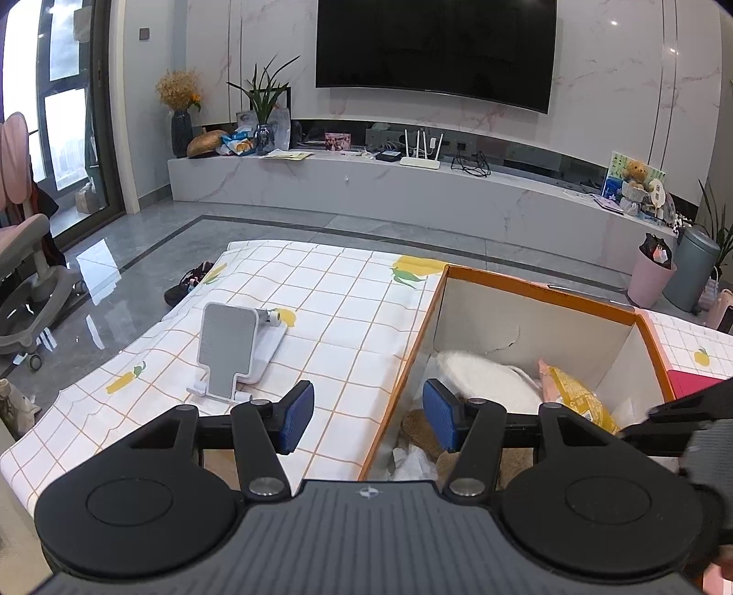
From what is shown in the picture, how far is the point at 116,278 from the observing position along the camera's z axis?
124.8 centimetres

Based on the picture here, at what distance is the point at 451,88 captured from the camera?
138.7cm

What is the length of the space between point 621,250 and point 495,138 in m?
0.88

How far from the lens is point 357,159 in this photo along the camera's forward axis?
1.65m

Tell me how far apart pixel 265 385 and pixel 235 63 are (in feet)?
7.06

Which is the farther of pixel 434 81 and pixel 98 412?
pixel 434 81

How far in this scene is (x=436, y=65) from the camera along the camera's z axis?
1336 mm

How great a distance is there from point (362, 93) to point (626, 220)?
1526 mm

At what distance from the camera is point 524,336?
0.33 m

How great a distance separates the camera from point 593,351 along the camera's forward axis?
302 millimetres

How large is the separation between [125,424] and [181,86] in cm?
218.6

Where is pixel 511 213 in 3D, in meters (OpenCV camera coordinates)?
(0.687, -0.445, 1.509)

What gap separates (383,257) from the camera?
54.4 centimetres

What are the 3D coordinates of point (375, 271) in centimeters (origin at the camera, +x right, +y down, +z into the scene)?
(1.2, -5.1, 51.2)

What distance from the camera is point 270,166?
1.72 m

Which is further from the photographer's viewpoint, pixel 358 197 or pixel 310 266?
pixel 358 197

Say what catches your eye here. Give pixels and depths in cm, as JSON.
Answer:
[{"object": "grey phone stand", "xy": [234, 348], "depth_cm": 31.6}, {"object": "checked tablecloth", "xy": [321, 311], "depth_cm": 42.9}]

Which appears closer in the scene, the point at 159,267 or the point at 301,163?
the point at 159,267
